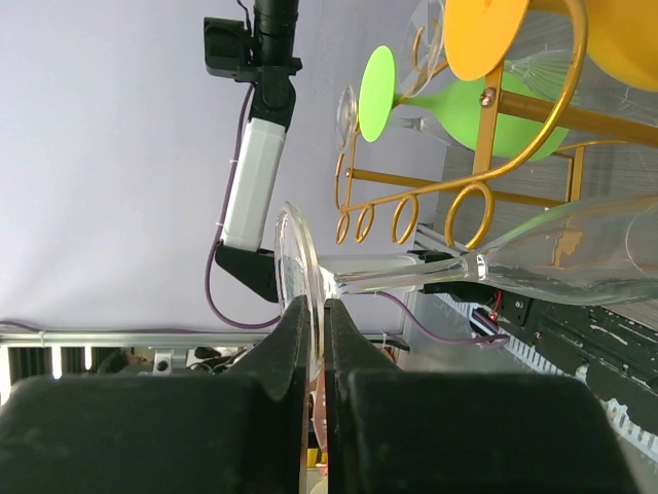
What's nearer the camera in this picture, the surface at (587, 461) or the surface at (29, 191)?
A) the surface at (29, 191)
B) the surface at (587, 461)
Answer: B
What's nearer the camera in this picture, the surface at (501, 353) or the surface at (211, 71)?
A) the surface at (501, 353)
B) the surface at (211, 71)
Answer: B
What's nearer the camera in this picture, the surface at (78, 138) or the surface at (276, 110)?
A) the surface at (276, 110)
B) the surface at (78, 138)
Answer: A
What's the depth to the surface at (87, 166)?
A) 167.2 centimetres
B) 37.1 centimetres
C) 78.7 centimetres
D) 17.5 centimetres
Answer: C
